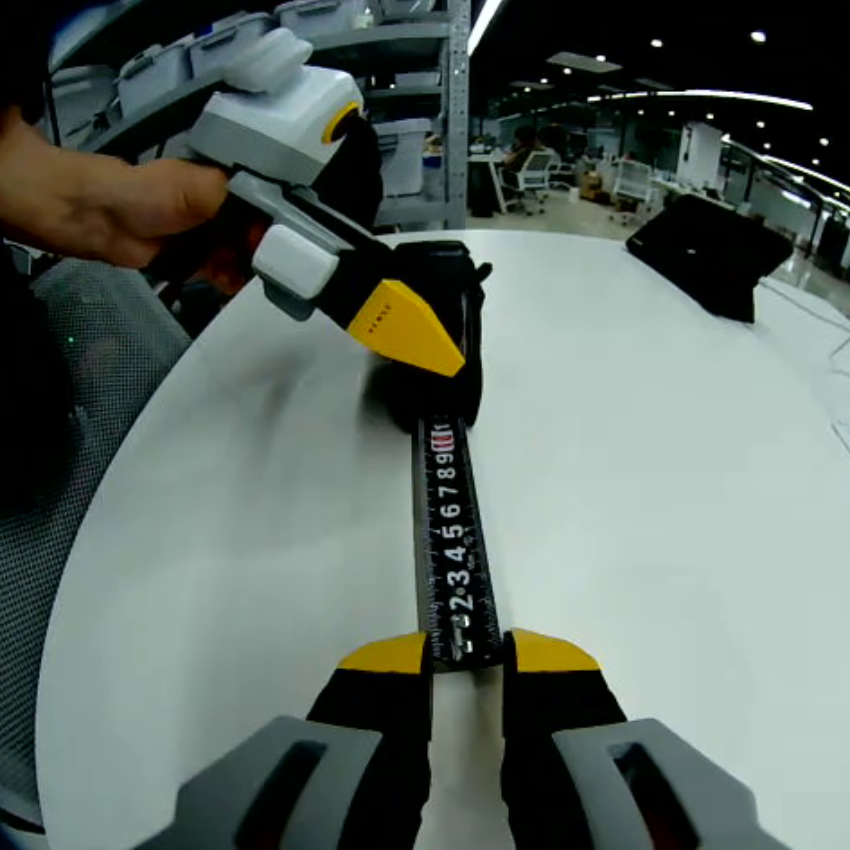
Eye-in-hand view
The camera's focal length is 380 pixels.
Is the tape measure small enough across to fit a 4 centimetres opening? yes
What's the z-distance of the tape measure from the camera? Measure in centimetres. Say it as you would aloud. twelve centimetres
